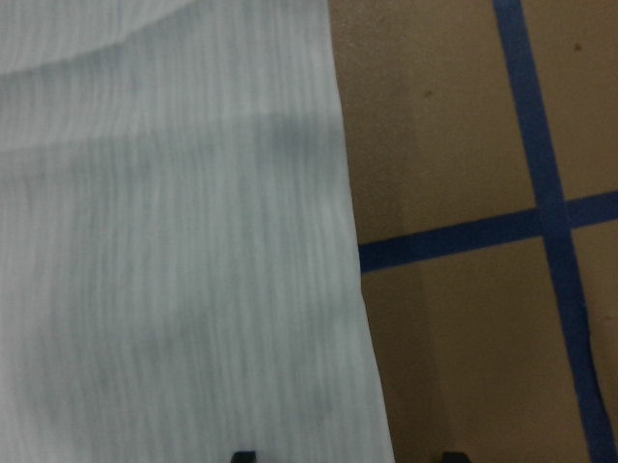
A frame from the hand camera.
Input: Let me know the depth of pixel (x=388, y=84).
A. 98 mm B. 156 mm
Output: B
Input: Give me the depth of pixel (x=102, y=395).
A. 151 mm B. 235 mm
Output: A
Input: How much is the distance from pixel (x=102, y=395) to pixel (x=182, y=32)?
A. 128 mm B. 188 mm C. 277 mm
Output: A
Input: Along the viewing direction, how far away is pixel (x=182, y=32)?
A. 269 mm B. 155 mm
Output: B
Input: What distance separates pixel (x=471, y=249) from the camera?
A. 293 mm B. 155 mm C. 82 mm D. 43 mm
Output: B
Input: What's the camera's distance to pixel (x=549, y=348)?
A. 659 mm B. 318 mm C. 74 mm D. 153 mm
Output: D
Input: How far is pixel (x=553, y=70) from me, looking through this camera?
A. 285 mm B. 156 mm C. 85 mm D. 47 mm
Output: B
